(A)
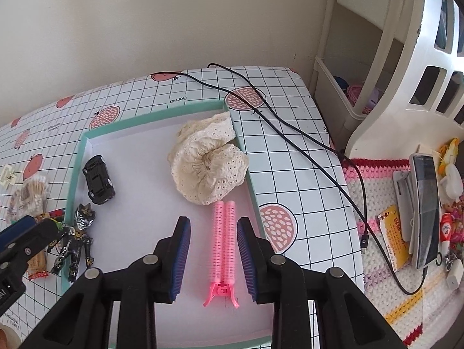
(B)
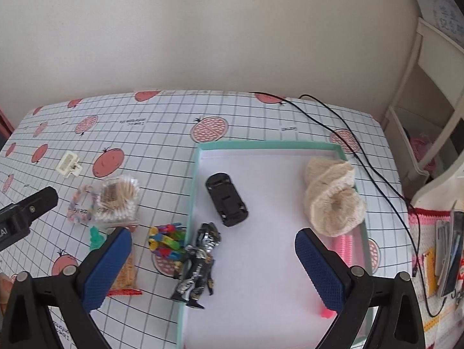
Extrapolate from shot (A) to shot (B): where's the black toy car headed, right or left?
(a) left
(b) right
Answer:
(b)
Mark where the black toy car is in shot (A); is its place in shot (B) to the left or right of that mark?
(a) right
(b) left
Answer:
(a)
